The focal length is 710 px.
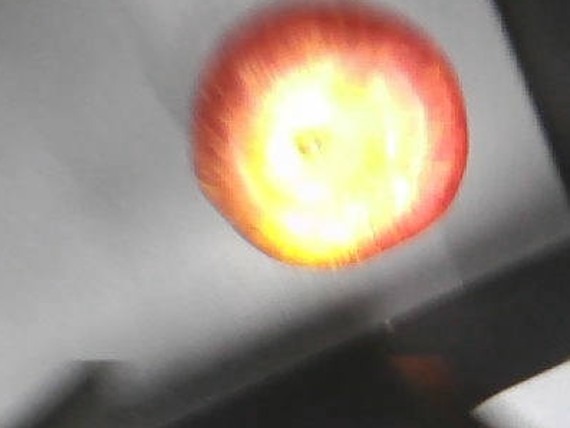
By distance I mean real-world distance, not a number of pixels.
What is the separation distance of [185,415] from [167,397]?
0.01 meters

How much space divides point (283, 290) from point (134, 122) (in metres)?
0.08

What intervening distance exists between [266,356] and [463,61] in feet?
0.39

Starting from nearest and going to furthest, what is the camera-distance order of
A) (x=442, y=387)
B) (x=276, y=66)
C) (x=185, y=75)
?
(x=442, y=387) < (x=276, y=66) < (x=185, y=75)

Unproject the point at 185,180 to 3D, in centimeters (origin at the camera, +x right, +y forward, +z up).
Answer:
(-3.3, 23.3, 1.1)

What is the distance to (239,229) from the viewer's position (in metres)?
0.18

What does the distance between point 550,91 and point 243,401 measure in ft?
0.48

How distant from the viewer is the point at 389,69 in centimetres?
15.8

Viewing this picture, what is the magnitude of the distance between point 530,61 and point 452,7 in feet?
0.10

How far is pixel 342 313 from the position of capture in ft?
0.83

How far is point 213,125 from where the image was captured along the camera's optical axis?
0.17 metres

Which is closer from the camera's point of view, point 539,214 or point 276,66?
point 276,66

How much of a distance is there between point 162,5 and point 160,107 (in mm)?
31

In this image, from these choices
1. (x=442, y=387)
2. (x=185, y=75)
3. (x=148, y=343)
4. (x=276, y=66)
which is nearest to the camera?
(x=442, y=387)

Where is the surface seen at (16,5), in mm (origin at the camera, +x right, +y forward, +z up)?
(-81, 217, 63)

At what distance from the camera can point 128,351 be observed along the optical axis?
248mm

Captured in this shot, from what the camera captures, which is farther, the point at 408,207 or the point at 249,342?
the point at 249,342

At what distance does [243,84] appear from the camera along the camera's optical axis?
163mm

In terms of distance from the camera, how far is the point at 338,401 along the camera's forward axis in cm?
23.7

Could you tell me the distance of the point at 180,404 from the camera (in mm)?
257

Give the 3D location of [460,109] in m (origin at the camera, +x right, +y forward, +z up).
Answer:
(0.040, 0.168, 0.024)

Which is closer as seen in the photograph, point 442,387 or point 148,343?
point 442,387

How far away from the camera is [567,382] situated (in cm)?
21.0
